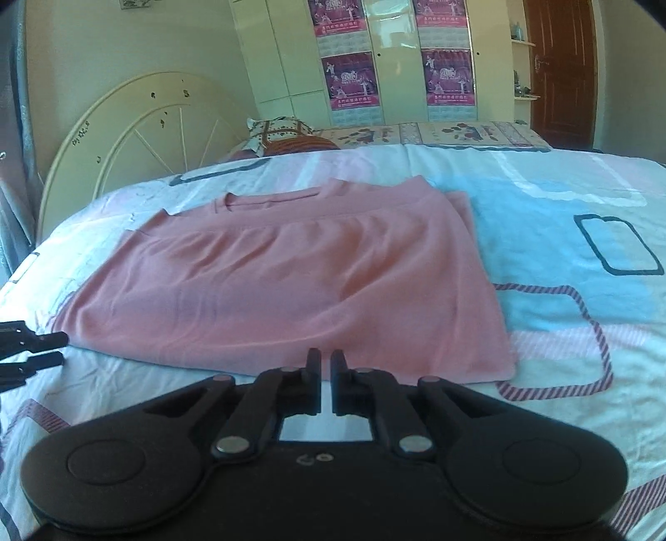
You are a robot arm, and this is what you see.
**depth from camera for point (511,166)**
39.7 cm

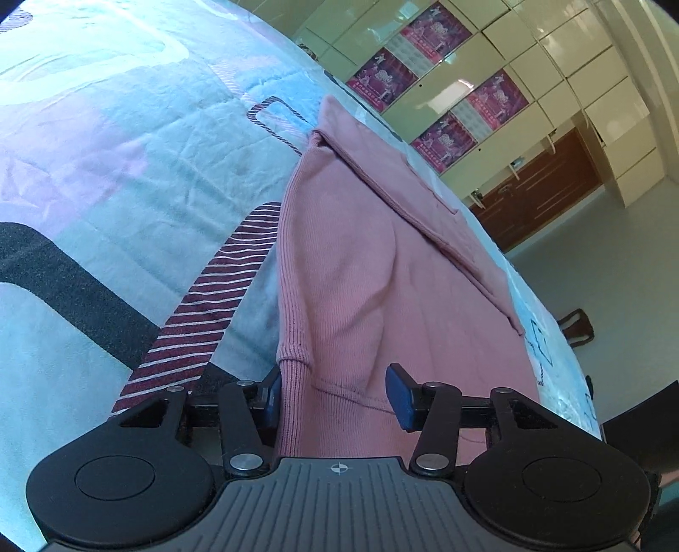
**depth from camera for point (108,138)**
12.5 cm

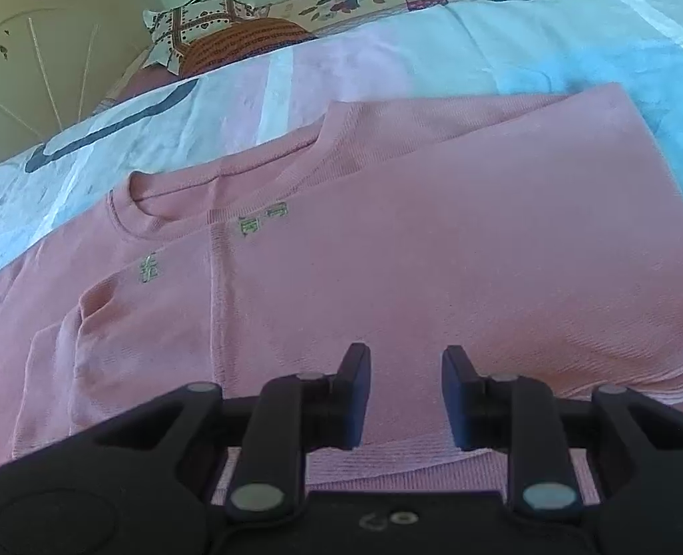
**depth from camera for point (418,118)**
29.4 cm

